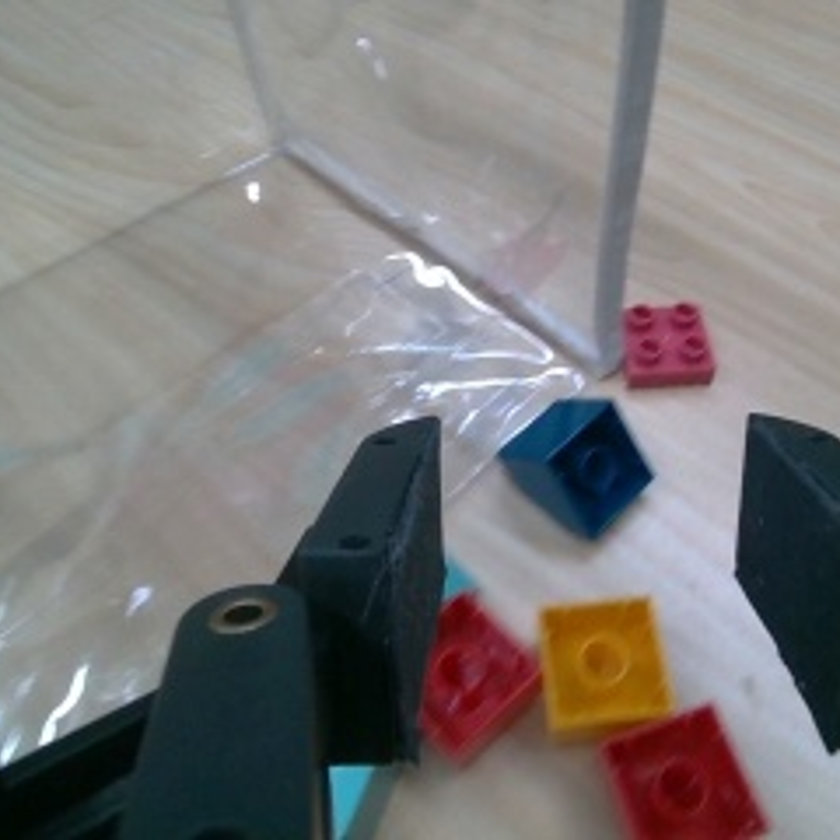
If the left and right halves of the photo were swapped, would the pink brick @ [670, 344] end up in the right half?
no

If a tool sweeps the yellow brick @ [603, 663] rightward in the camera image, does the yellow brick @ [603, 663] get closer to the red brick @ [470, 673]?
no

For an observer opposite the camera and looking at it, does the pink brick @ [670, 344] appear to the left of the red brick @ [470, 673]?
yes

